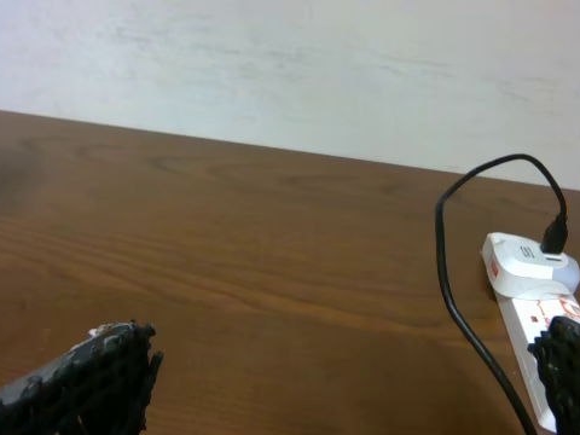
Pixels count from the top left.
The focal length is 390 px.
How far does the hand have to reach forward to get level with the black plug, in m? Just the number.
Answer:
0.226
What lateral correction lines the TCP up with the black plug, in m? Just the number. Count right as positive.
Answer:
0.185
